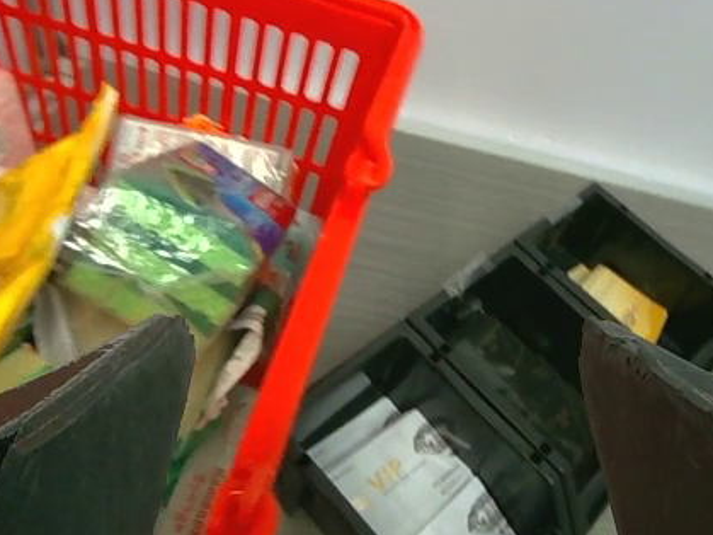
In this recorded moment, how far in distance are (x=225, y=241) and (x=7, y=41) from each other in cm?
27.5

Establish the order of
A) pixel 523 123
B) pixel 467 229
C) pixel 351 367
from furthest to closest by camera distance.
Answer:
pixel 523 123 → pixel 467 229 → pixel 351 367

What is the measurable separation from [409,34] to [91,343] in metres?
0.23

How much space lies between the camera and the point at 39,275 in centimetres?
25.2

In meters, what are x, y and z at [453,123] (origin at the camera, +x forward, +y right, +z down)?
(0.716, 0.105, -0.156)

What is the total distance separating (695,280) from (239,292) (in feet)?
1.32

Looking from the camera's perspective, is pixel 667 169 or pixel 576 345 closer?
pixel 576 345

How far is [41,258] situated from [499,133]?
1.819 feet

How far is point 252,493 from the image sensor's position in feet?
0.65

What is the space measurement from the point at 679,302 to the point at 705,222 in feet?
0.59

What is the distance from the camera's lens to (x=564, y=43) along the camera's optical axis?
2.048ft

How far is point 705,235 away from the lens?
66.9 centimetres

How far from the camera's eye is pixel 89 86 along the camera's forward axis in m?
0.47

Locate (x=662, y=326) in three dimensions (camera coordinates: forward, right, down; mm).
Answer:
(553, 261, 50)

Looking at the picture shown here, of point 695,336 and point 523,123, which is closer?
point 695,336

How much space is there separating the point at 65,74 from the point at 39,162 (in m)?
0.16

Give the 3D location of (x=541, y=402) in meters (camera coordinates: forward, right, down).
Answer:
(0.503, 0.142, 0.103)

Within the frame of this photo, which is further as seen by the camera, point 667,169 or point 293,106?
point 667,169

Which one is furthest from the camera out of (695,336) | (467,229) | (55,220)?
(467,229)

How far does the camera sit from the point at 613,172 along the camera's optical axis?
2.348 ft

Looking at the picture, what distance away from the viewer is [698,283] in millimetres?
531

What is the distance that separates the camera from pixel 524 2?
0.60 metres

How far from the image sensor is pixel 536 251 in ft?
1.65
